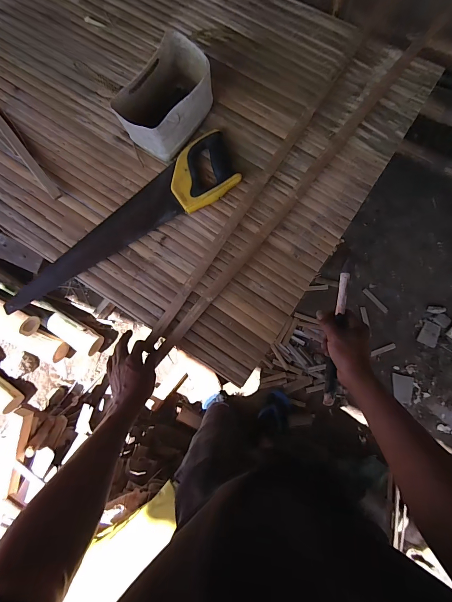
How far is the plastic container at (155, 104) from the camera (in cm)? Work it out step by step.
Edge pixels: (203, 52), (132, 140)
Physical size ≈ 24.1 cm
Size in the image = √((203 − 132)² + (140 − 52)²) = 113 px
Focal length ≈ 300 px
Distance from the camera = focal length × physical size / size in the image = 300 × 24.1 / 113 = 64.0 cm
